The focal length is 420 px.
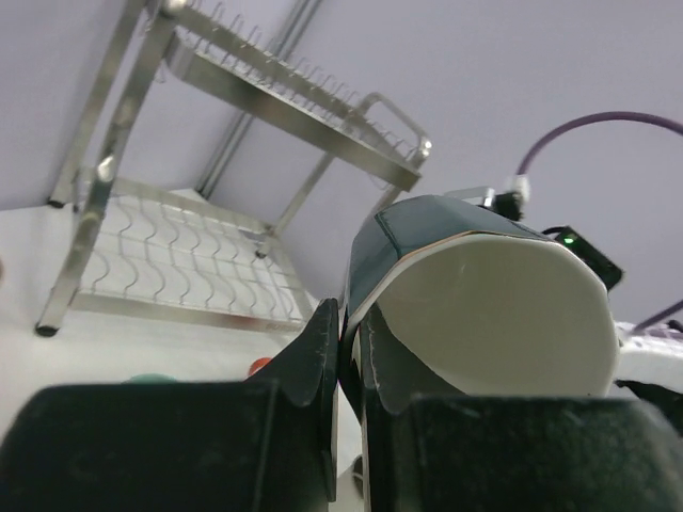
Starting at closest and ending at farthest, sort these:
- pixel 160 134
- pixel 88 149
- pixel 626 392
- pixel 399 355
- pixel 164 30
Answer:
pixel 399 355, pixel 164 30, pixel 626 392, pixel 88 149, pixel 160 134

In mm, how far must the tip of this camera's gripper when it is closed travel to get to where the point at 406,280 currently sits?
43

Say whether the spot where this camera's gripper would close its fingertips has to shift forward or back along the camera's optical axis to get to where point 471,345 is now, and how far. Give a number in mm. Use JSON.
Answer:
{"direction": "forward", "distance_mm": 19}

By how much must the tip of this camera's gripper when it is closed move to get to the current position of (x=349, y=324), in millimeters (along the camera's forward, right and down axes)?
(-35, 0, -1)

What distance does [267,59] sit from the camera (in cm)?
64.0

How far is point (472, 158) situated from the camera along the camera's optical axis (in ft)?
2.594

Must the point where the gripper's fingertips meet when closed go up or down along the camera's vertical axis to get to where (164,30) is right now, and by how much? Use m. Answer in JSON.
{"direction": "up", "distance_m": 0.231}

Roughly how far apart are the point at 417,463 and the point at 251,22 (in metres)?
0.875

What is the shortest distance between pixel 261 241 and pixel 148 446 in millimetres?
839

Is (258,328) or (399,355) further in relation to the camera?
(258,328)

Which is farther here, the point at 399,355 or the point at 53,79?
the point at 53,79

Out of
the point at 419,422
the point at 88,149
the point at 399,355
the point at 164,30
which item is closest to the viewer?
the point at 419,422

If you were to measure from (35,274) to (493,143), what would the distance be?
0.755 m

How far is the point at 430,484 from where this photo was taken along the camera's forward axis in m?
0.029

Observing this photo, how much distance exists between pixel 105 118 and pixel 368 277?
0.656 meters

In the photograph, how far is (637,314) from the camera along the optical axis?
2.446 ft

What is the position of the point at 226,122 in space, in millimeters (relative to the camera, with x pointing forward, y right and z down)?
(920, -266, -298)

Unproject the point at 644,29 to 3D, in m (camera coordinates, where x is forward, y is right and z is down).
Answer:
(0.655, 0.472, -0.361)

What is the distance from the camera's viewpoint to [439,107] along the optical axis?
791mm

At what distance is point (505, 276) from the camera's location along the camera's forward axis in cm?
15.9

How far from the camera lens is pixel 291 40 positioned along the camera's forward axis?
2.772 ft

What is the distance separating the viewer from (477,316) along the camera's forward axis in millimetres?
171

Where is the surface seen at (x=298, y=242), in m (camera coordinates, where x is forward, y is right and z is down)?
(0.958, -0.112, -0.032)

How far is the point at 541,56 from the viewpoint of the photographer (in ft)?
2.338

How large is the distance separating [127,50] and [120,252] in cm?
28.9

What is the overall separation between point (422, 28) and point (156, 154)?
1.825 ft

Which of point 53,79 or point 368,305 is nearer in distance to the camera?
point 368,305
